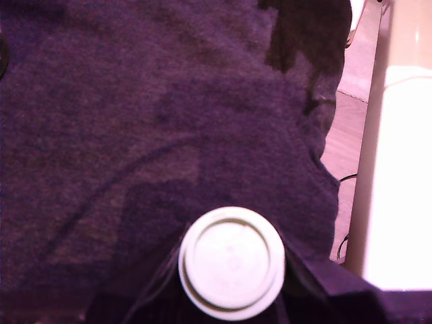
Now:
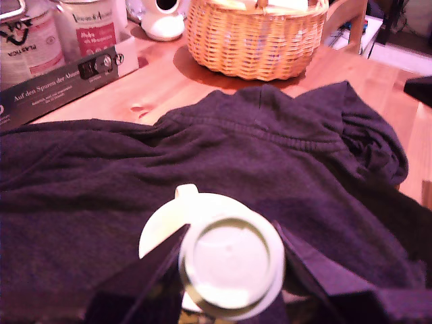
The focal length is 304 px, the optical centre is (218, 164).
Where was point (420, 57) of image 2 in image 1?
out of view
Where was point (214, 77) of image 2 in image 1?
out of view
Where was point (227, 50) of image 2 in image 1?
out of view
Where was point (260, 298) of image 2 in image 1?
moved
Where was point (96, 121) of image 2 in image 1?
out of view
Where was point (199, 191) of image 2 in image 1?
out of view
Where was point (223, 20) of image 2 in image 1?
out of view
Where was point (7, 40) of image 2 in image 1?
out of view
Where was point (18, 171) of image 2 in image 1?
out of view
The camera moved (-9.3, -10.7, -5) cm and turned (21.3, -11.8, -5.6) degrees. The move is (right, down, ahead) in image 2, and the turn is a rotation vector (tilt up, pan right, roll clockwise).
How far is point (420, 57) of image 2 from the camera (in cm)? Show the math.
Match in image 1: out of view, so can't triangulate
Depth by eye ≈ 255.7 cm
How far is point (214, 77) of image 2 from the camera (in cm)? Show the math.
Match in image 1: out of view, so can't triangulate
Depth by eye ≈ 51.3 cm
